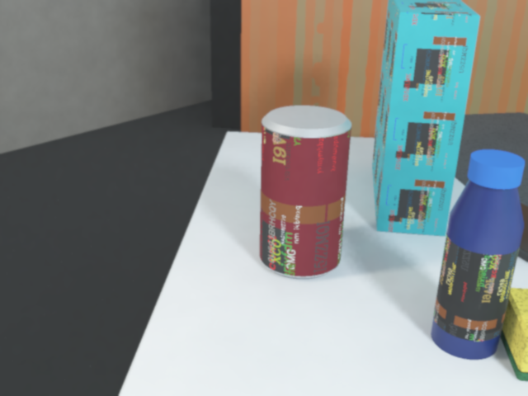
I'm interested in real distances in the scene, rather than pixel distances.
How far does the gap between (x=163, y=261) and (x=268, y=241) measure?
1.487 m

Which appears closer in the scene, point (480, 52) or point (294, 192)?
point (294, 192)

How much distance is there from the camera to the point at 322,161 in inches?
17.33

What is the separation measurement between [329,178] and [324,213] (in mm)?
27

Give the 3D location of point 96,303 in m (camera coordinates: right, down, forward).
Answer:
(-0.459, 0.289, 1.712)

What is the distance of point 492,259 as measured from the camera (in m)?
0.368

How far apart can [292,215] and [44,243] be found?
1.720m

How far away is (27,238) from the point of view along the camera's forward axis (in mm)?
2037

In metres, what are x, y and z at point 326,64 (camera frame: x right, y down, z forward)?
(0.102, -0.218, 1.020)

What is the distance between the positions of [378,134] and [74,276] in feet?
4.615

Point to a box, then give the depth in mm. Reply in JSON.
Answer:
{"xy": [421, 112], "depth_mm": 509}

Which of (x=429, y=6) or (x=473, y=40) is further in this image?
(x=429, y=6)

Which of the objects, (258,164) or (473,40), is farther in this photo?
(258,164)

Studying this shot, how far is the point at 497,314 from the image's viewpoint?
15.26 inches

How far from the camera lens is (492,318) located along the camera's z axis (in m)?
0.387

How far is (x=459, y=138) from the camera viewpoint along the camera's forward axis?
20.23 inches

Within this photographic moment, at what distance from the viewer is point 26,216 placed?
218.4cm

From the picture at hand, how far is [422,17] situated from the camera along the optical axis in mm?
479
